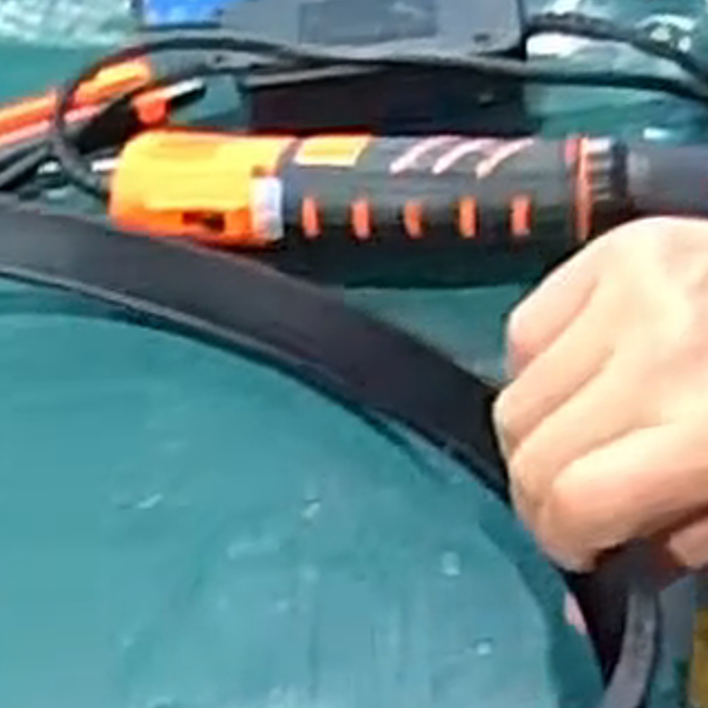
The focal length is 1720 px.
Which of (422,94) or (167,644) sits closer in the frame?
(167,644)

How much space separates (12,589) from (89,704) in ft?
0.189

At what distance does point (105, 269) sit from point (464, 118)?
0.155 m

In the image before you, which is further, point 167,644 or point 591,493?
point 167,644

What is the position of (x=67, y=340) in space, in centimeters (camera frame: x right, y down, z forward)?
(-10.6, -0.5, 63.5)

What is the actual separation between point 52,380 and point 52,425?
0.021 meters

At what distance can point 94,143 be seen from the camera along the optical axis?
2.301ft

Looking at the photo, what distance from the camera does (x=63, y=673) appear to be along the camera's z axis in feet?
1.778

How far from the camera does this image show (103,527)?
0.580 m

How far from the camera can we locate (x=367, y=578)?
0.542 metres

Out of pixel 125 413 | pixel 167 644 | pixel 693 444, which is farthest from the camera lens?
pixel 125 413

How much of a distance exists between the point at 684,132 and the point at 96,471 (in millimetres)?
260

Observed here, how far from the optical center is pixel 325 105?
2.202ft

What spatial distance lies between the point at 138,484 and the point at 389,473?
90 mm

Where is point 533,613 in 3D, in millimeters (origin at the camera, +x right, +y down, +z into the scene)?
(54, 79, 518)

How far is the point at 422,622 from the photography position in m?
0.527

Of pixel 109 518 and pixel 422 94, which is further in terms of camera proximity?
pixel 422 94

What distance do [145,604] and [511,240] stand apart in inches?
7.21

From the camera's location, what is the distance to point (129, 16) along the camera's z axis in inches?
29.43

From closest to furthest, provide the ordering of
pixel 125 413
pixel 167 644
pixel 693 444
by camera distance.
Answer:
pixel 693 444, pixel 167 644, pixel 125 413

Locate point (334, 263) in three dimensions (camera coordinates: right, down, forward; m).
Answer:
(-0.007, -0.033, 0.626)

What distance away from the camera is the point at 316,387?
588 mm

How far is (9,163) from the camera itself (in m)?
0.678
